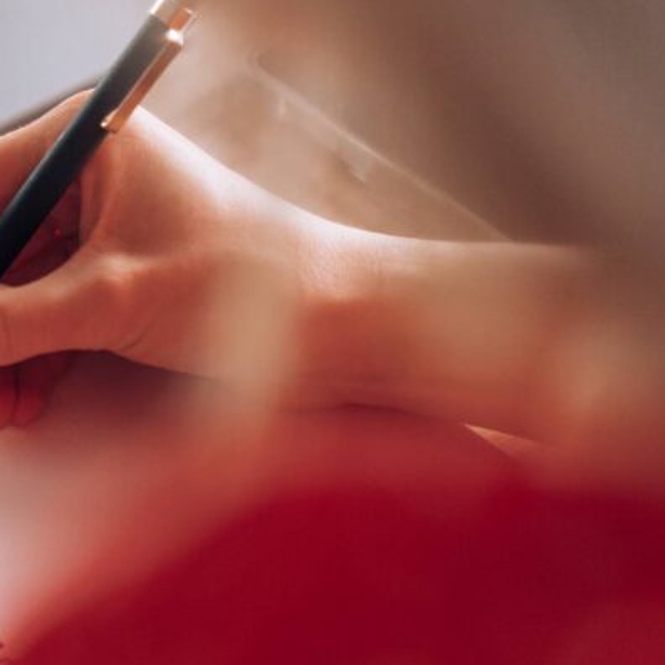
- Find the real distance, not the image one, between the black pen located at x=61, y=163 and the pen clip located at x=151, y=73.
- 0.030 m.
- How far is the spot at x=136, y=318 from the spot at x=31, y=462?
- 0.042 m.
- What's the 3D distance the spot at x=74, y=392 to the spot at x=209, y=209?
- 0.055 m.
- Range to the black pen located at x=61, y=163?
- 0.587 m.
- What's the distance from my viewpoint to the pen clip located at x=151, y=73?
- 0.580 m.
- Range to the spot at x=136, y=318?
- 0.583 m.
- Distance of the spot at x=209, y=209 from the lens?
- 0.590 m.
